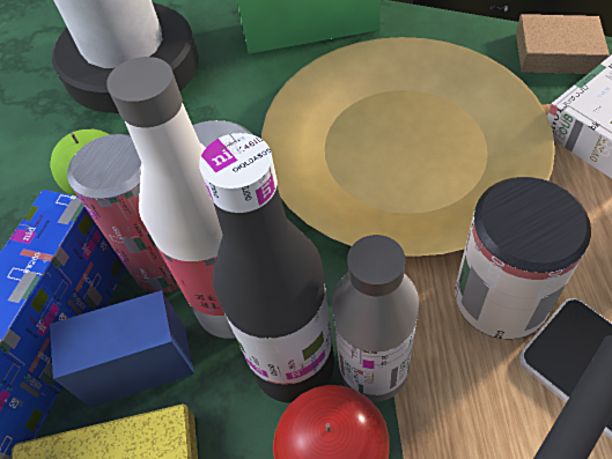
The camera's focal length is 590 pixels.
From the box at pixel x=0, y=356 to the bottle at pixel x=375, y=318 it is 232 millimeters.
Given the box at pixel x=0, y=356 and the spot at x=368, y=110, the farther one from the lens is the spot at x=368, y=110.
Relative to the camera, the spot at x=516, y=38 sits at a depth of 622 millimeters.
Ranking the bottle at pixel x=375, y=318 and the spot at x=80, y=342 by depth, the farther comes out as the spot at x=80, y=342.
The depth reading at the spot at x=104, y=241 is 463 millimeters.
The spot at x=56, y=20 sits 695 millimeters from the camera.
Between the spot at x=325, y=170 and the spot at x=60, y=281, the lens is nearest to the spot at x=60, y=281.
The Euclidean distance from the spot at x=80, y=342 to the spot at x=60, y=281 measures 48 millimeters.
